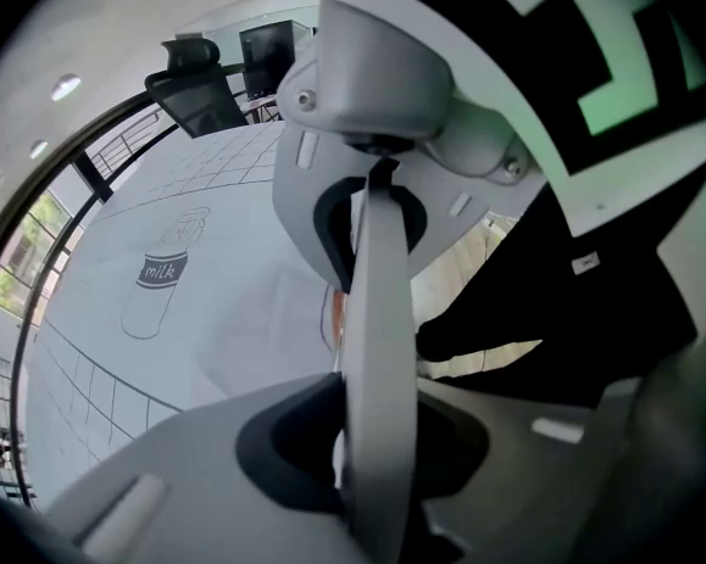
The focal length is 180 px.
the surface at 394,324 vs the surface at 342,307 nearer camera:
surface at 394,324
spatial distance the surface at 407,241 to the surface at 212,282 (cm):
17.6
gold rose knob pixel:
gold rose knob not found
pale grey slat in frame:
YES
